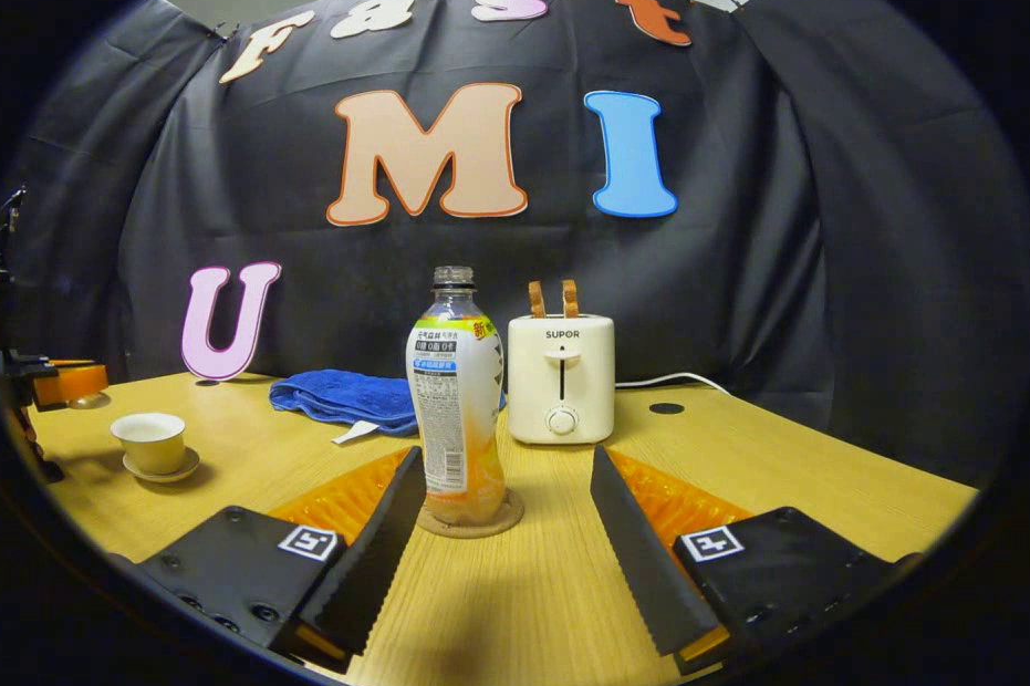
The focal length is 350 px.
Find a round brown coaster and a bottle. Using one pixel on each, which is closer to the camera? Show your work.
Round brown coaster: at (512, 507), depth ≈ 24.3 cm
Bottle: at (454, 341), depth ≈ 20.0 cm
Depths: 20.0 < 24.3
Closer: bottle
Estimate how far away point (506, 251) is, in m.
0.622
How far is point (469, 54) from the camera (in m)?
0.598
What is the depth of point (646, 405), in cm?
52.3
